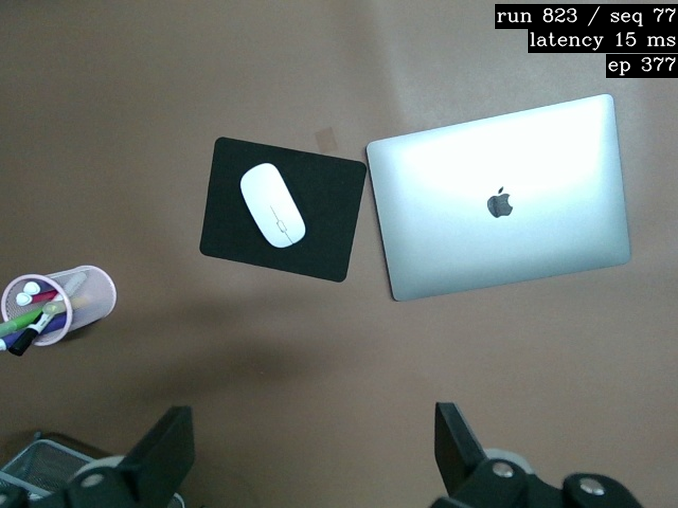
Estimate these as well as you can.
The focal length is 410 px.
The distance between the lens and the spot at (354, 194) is 537 mm.
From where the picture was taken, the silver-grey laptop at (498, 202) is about 516 mm away.
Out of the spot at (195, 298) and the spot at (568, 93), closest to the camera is the spot at (568, 93).
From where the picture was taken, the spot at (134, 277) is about 581 mm away.
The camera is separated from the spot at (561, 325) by 536 mm.
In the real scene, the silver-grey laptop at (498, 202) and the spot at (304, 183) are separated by 249 mm, point to point.
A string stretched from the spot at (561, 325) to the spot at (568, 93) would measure 293 mm.
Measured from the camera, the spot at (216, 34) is 527 mm away.
